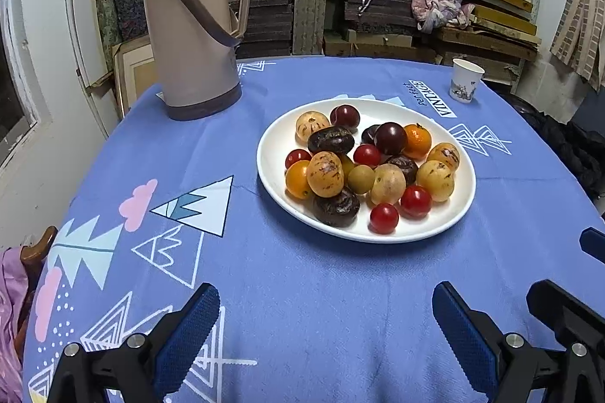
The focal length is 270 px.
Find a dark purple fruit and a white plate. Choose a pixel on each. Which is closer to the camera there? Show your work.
Dark purple fruit: pixel (391, 136), depth ≈ 29.2 cm
White plate: pixel (278, 140), depth ≈ 32.6 cm
Compare the depths: 29.2 < 32.6
Closer: dark purple fruit
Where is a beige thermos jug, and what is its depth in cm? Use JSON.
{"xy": [189, 15], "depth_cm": 28.4}
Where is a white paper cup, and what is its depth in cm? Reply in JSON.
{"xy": [468, 74], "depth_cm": 43.9}
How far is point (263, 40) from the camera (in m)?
1.169
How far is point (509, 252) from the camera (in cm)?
24.9
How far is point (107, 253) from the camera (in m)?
0.229
